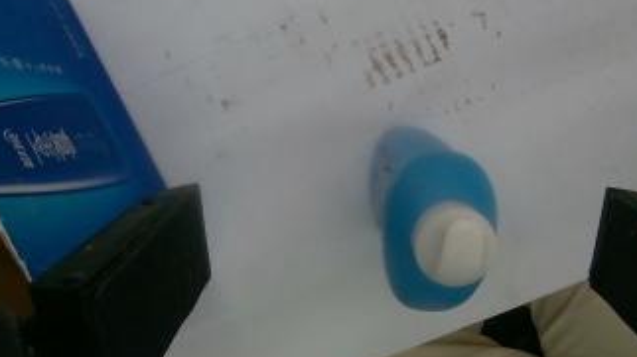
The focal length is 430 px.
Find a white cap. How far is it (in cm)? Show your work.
Pixel: (454, 237)
Opposite edges: (453, 204), (453, 285)
Size in pixels = 285 - 204 = 81 px
Real size ~ 3.2 cm
Depth = focal length * real size / size in pixels = 430 * 3.2 / 81 = 17.0 cm
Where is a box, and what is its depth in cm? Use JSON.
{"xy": [46, 164], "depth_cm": 22.7}
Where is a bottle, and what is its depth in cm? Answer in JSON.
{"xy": [432, 192], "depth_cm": 18.3}
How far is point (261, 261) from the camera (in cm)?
36.3
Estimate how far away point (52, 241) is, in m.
0.212
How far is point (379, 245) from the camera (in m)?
0.366
